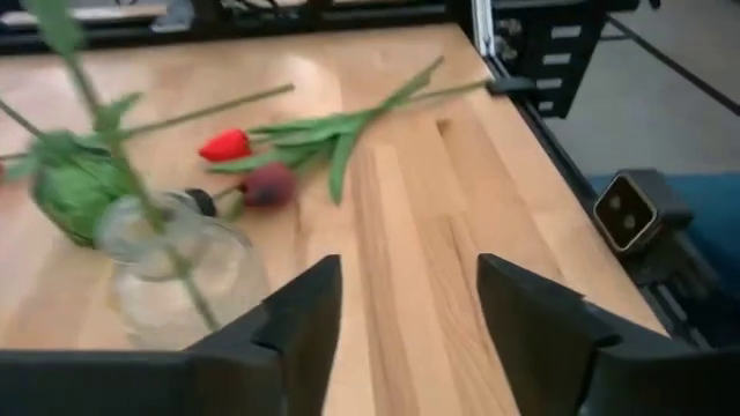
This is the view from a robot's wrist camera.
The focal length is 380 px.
From the camera's view, does the leaf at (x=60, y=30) add to the count of things on the gripper's left side? Format: JSON Answer: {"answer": "yes"}
In a selfie-style mirrored version of this photo, is the leaf on the right side? Format: JSON Answer: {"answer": "yes"}
